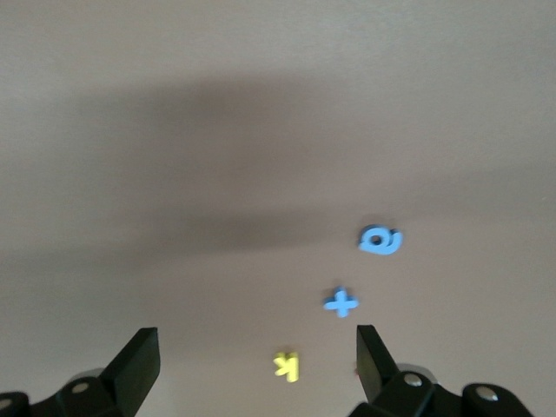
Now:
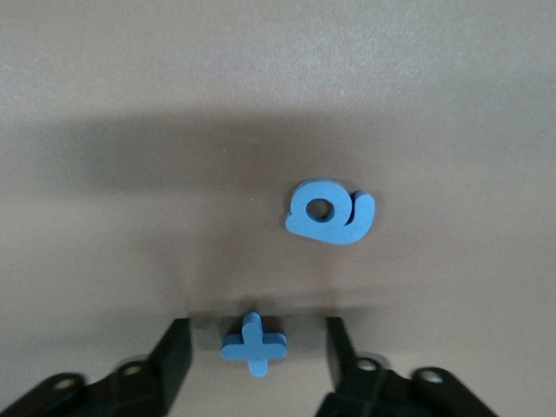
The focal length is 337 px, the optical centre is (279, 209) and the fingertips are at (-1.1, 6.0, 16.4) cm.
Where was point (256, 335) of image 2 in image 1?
[342, 297]
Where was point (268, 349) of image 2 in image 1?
[348, 303]
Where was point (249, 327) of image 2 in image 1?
[339, 293]
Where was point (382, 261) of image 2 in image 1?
[405, 260]
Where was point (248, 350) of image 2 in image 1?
[338, 304]
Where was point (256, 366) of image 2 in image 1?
[341, 312]
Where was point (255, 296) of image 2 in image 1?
[341, 278]
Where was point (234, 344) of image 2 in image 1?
[330, 302]
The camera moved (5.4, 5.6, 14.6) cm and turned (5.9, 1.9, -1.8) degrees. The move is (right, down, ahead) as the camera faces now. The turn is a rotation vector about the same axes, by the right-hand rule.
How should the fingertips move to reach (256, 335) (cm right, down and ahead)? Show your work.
In image 1: (342, 297)
Lens distortion: small
With the camera's turn undone = (342, 297) rotated by (-5.9, -1.9, 1.8) degrees = (329, 336)
Shift in x = 329 - 256 = 73 px
Pixels from centre = 329 - 279 = 50 px
Depth = (focal length * move right - pixels from centre * move ahead) / shift = (337 * 5.4 - 50 * 14.6) / 73 = (1819.8 - 730) / 73 = 1089.8 / 73 = 14.9 cm
Right of the camera = (x - centre x) * depth / focal length = (256 - 279) * 14.9 / 337 = -1.0 cm
Down from the camera = (y - centre y) * depth / focal length = (335 - 209) * 14.9 / 337 = 5.6 cm
Offset = (right, down, depth) - fingertips = (-1.0, 5.6, 14.9) - (-1.1, 6.0, 16.4) = (0.1, -0.4, -1.5) cm
Between the fingers? yes
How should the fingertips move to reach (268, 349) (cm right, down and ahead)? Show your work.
In image 1: (348, 303)
Lens distortion: small
With the camera's turn undone = (348, 303) rotated by (-5.9, -1.9, 1.8) degrees = (335, 343)
Shift in x = 335 - 268 = 67 px
Pixels from centre = 335 - 279 = 56 px
Depth = (focal length * move right - pixels from centre * move ahead) / shift = (337 * 5.4 - 56 * 14.6) / 67 = (1819.8 - 817.6) / 67 = 1002.2 / 67 = 15.0 cm
Right of the camera = (x - centre x) * depth / focal length = (268 - 279) * 15.0 / 337 = -0.5 cm
Down from the camera = (y - centre y) * depth / focal length = (349 - 209) * 15.0 / 337 = 6.2 cm
Offset = (right, down, depth) - fingertips = (-0.5, 6.2, 15.0) - (-1.1, 6.0, 16.4) = (0.6, 0.2, -1.4) cm
Between the fingers? yes
